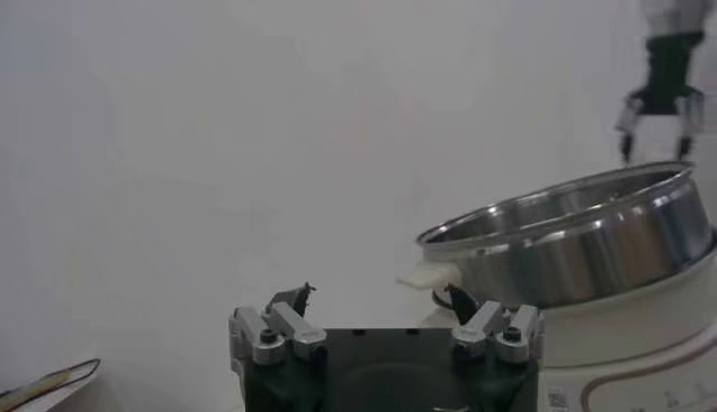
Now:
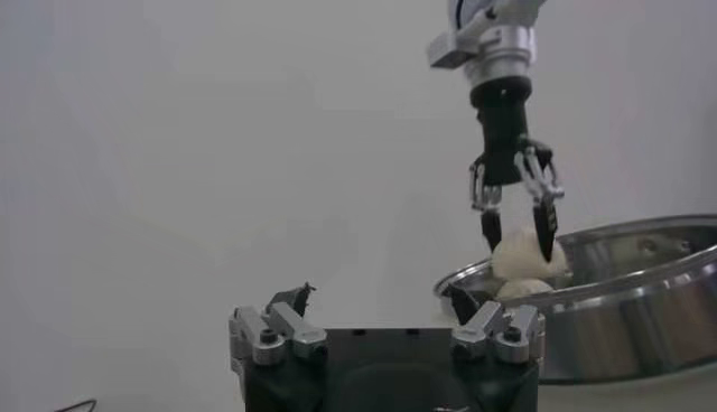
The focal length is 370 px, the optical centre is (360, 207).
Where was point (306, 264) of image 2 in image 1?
[296, 226]
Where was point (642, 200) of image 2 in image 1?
[617, 157]
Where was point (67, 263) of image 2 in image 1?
[61, 231]
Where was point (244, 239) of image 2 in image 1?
[235, 202]
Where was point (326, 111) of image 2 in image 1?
[311, 74]
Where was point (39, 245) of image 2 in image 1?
[32, 214]
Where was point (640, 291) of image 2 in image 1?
[598, 224]
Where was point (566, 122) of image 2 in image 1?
[545, 82]
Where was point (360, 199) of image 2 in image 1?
[346, 162]
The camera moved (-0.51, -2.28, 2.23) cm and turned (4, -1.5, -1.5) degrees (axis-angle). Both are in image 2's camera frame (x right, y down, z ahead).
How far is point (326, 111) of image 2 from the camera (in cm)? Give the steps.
In image 1: (311, 74)
Lens distortion: small
Corrected for the turn = (311, 74) rotated by (-4, 1.5, 1.5) degrees = (325, 102)
Disparity in y = 102 − 111 = -9 px, too small to triangulate
Depth by eye ≈ 66.3 cm
